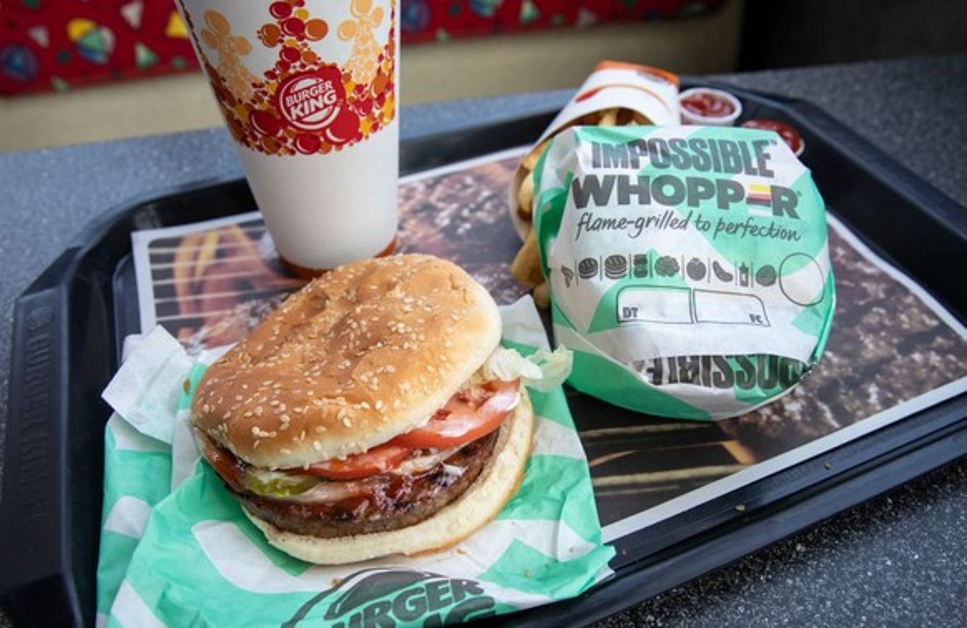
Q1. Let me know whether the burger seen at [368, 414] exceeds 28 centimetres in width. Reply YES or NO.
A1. NO

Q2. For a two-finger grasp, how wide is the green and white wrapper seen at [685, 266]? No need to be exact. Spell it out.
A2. Twelve centimetres

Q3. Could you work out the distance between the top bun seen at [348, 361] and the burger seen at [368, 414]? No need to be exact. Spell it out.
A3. Three centimetres

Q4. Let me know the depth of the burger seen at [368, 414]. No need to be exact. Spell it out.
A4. Thirty-seven centimetres

